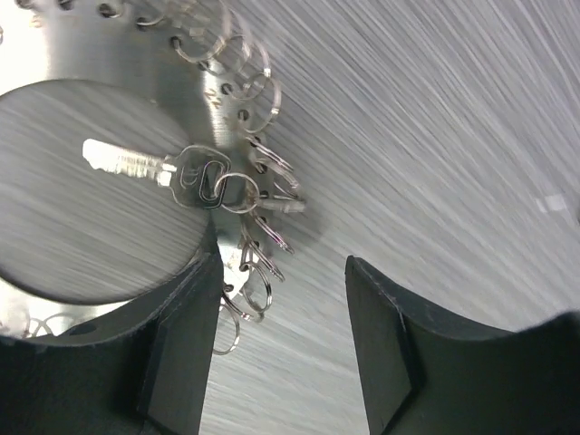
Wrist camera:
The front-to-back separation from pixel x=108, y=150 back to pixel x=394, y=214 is 2 inches.
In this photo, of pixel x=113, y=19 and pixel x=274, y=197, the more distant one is pixel x=274, y=197.
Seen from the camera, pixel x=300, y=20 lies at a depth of 5 inches.
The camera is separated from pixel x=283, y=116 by 6 inches.
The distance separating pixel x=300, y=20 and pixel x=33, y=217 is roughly 5 inches.
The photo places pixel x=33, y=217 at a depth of 5 inches.
